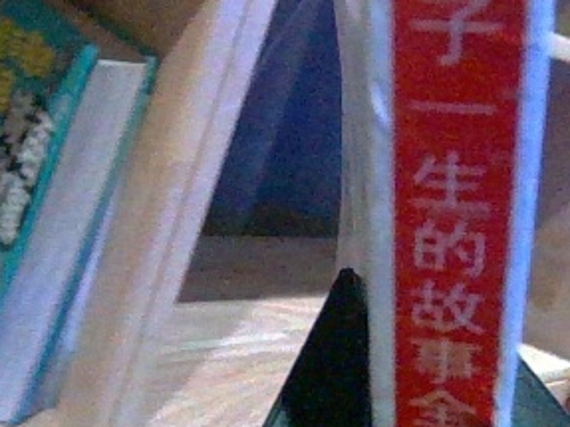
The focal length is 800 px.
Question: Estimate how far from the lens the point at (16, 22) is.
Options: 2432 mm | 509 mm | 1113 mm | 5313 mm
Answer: 509 mm

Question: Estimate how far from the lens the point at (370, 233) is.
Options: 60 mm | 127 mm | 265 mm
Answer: 60 mm

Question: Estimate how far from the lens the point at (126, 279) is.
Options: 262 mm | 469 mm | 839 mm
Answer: 469 mm

